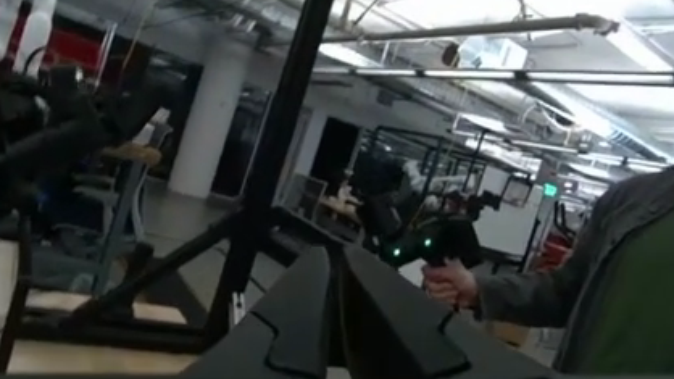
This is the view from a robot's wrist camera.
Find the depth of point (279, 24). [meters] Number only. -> 4.804
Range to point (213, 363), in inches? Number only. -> 2.3
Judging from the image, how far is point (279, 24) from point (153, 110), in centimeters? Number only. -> 441.4
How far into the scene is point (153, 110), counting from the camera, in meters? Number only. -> 0.640
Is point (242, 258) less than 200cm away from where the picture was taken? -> Yes.
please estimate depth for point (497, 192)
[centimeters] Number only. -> 487.7
